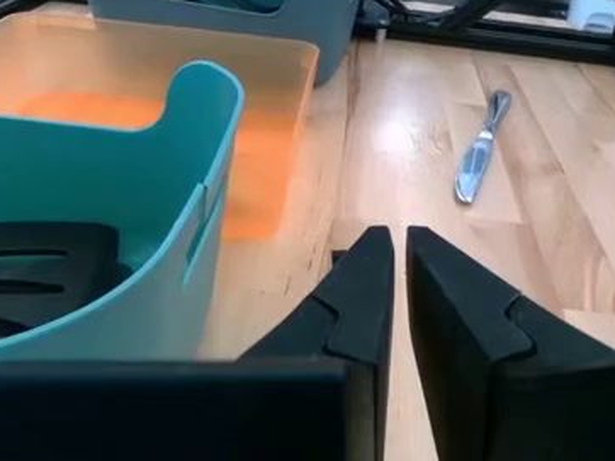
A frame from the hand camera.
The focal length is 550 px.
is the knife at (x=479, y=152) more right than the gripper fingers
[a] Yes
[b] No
[a]

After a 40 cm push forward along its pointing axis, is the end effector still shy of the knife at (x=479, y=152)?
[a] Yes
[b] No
[b]

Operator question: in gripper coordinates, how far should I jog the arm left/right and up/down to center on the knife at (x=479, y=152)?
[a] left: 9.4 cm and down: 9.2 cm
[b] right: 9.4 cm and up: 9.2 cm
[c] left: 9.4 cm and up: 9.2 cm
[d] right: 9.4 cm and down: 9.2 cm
[d]

